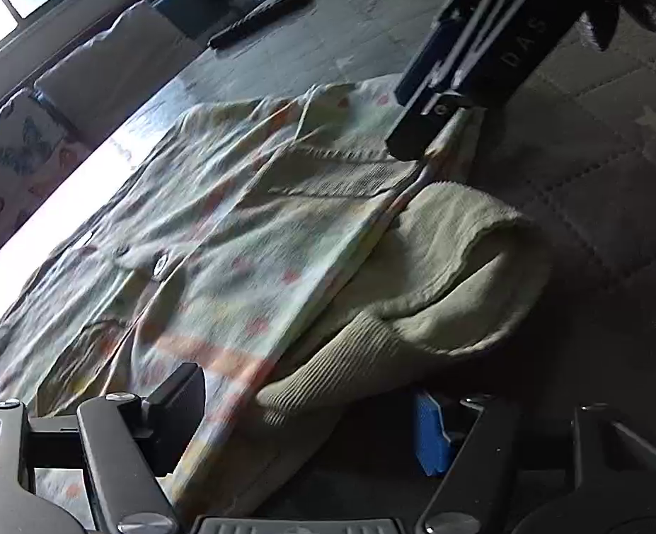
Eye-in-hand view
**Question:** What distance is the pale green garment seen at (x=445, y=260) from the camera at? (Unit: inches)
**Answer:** around 7 in

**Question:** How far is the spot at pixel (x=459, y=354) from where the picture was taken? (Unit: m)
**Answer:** around 0.15 m

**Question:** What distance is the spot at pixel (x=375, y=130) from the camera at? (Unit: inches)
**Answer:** around 11 in

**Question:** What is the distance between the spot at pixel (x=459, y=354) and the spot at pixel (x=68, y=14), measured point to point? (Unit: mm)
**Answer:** around 2948 mm

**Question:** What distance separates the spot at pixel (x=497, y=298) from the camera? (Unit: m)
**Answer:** around 0.15 m

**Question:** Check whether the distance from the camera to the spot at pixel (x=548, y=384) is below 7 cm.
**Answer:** no

